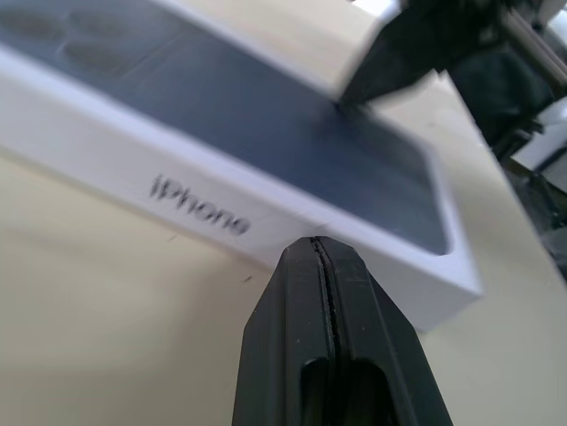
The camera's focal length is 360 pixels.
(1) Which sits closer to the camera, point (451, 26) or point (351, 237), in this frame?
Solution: Point (351, 237)
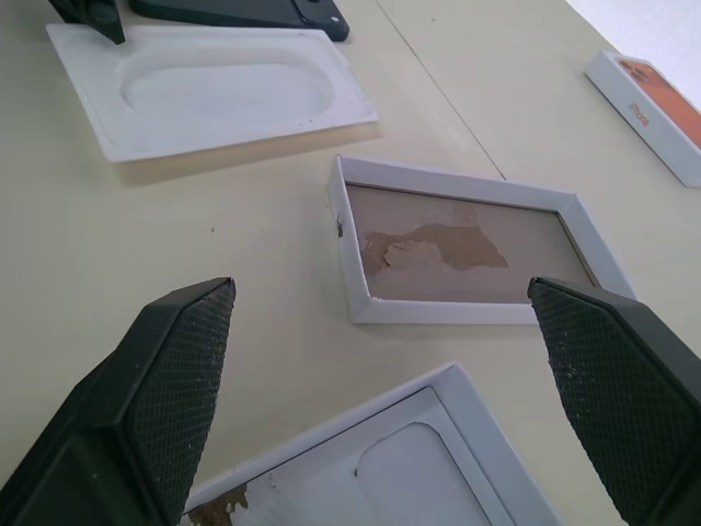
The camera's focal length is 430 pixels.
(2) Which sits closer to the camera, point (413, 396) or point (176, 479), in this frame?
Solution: Point (176, 479)
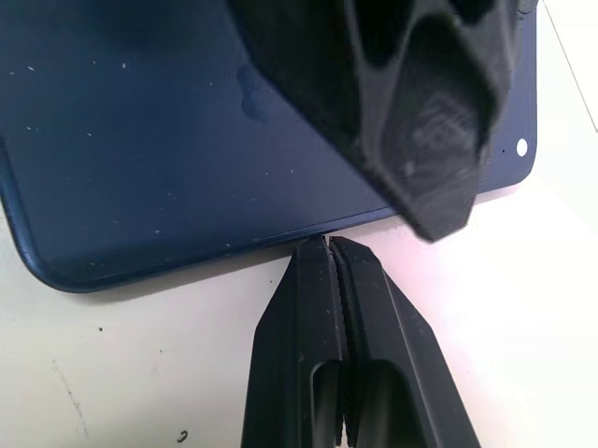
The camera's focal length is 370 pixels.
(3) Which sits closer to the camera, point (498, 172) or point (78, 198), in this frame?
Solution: Point (78, 198)
